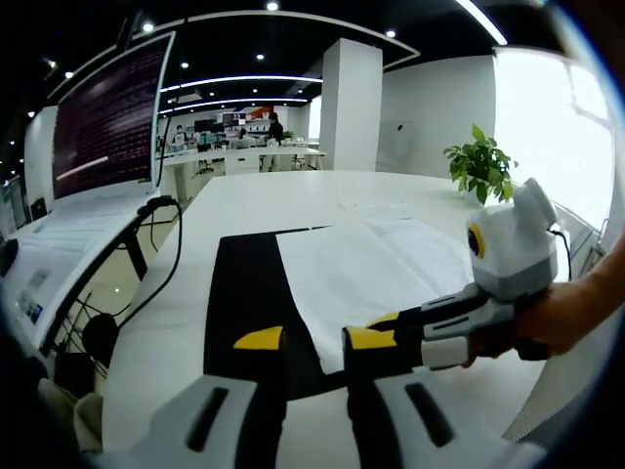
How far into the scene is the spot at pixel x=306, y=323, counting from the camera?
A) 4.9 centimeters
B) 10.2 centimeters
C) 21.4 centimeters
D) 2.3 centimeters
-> C
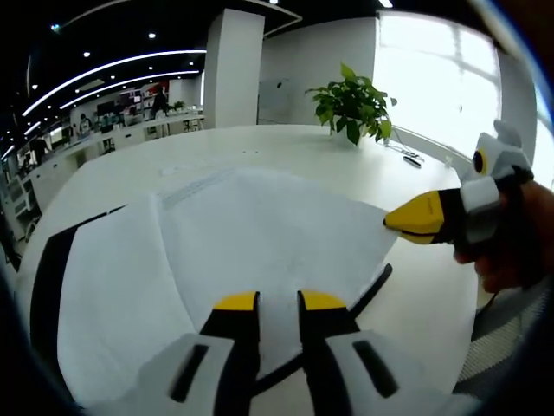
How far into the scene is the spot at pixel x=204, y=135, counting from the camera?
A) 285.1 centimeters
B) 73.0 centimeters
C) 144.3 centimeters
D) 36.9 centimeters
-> B
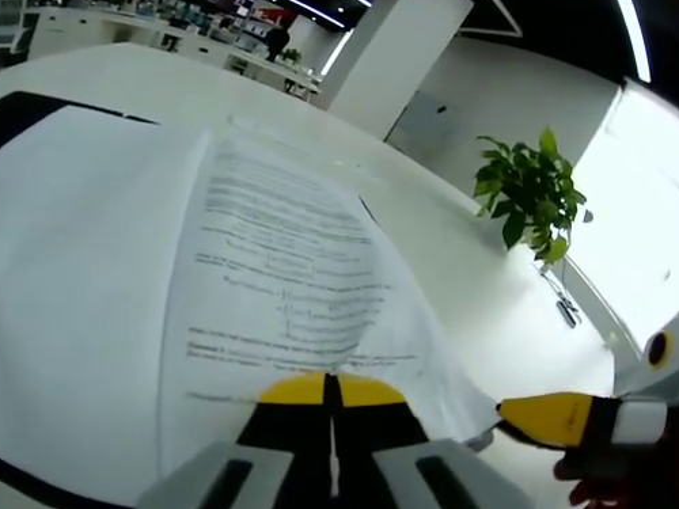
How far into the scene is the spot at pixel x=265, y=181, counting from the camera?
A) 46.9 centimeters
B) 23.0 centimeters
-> B
